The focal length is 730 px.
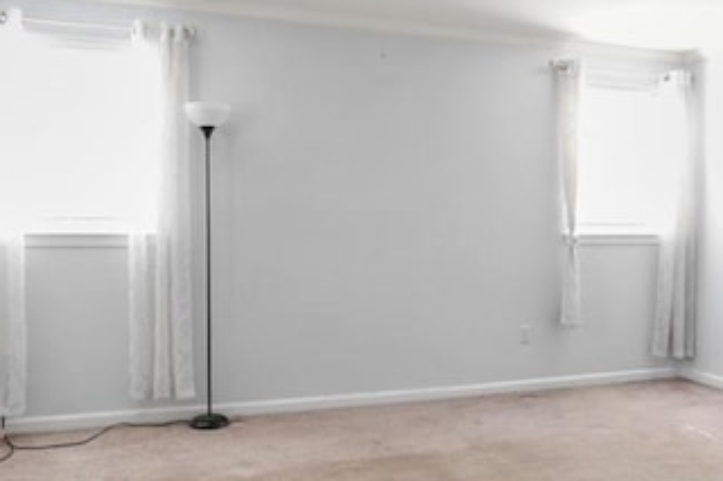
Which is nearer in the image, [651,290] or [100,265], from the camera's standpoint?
[100,265]

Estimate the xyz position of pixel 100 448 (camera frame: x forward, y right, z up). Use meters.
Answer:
(3.95, -1.37, -1.10)

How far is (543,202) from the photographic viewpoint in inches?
204

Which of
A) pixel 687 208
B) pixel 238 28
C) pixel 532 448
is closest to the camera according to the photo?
pixel 532 448

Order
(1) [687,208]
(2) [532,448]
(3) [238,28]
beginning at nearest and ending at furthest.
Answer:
(2) [532,448]
(3) [238,28]
(1) [687,208]

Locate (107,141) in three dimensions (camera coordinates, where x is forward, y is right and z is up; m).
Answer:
(4.38, -1.46, 0.57)

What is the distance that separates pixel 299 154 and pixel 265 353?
4.15ft

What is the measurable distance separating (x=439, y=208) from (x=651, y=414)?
6.26 feet

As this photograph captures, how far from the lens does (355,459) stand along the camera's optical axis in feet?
12.2

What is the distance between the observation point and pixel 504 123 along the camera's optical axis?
509cm

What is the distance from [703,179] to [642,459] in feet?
8.63

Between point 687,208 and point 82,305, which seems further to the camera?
point 687,208

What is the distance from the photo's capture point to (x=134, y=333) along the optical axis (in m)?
4.32

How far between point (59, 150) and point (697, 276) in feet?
14.7

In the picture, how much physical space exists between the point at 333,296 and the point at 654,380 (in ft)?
8.48

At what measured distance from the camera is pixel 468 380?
502cm

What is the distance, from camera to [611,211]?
17.8 ft

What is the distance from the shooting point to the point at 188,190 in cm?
444

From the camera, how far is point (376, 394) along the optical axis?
15.9 ft

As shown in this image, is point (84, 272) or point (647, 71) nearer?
point (84, 272)

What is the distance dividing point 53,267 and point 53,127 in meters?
0.79

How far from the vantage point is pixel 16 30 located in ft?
13.9

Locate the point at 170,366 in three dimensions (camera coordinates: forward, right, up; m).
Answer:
(4.37, -1.11, -0.75)
